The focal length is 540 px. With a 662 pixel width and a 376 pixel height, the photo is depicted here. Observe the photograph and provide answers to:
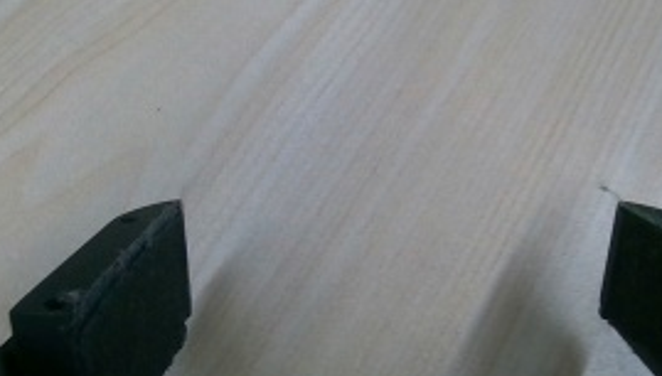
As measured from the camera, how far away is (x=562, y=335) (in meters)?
0.106

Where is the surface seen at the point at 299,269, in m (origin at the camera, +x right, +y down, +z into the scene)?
(-0.007, 0.017, 0.112)

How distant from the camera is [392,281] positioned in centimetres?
11.1

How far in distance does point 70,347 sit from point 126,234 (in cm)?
2.0

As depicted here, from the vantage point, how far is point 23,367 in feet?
0.212

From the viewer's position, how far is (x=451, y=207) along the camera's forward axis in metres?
0.118

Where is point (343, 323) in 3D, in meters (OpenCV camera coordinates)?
(0.003, 0.027, 0.108)

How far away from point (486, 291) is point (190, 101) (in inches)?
3.16

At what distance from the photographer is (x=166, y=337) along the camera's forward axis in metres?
0.088

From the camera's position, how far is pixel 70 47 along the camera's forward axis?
0.444ft

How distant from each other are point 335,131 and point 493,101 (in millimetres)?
39

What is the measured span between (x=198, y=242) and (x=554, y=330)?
7.7 centimetres

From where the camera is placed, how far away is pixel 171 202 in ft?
0.292

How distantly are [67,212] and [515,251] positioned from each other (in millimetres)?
97

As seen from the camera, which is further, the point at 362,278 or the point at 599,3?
the point at 599,3

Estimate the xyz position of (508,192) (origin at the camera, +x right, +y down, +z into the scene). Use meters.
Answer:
(0.040, 0.001, 0.119)

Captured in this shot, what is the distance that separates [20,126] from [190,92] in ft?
0.130

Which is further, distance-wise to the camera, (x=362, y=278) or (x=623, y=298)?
(x=362, y=278)

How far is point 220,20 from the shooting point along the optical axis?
0.454 feet

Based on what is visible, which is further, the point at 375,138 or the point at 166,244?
the point at 375,138

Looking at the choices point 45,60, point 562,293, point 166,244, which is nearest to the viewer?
point 166,244

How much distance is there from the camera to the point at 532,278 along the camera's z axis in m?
0.111

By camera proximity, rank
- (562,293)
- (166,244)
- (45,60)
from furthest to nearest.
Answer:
(45,60) → (562,293) → (166,244)
